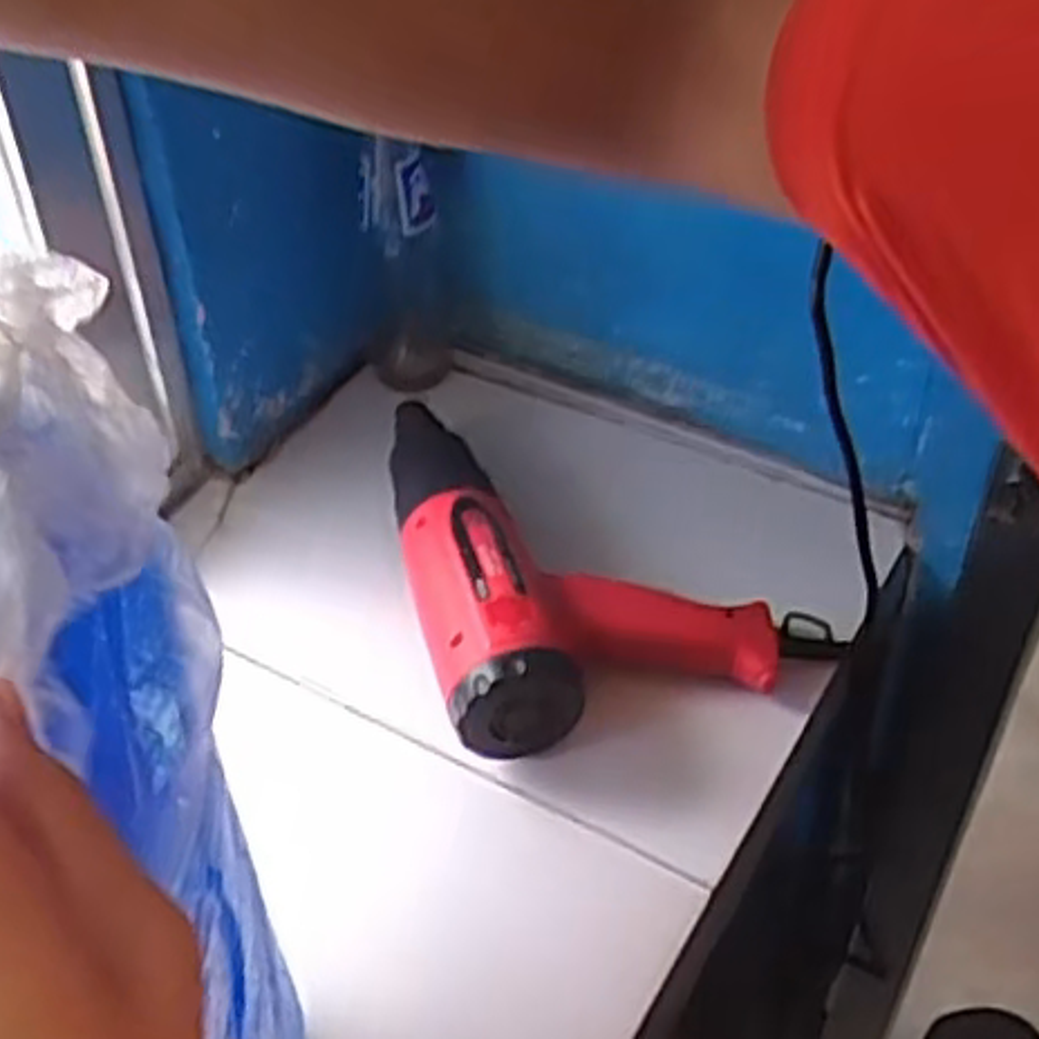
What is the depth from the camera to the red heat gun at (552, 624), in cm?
82.7
